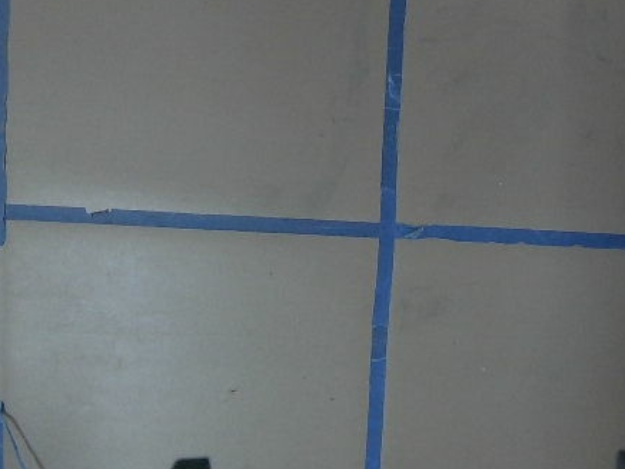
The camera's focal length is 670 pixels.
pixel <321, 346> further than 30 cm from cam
Yes.
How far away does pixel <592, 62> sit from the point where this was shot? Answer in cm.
Around 40.6 cm.
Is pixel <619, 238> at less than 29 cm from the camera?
No.
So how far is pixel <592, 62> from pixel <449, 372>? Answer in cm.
Around 21.8 cm.
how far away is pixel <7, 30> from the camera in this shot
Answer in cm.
Around 42.3 cm.
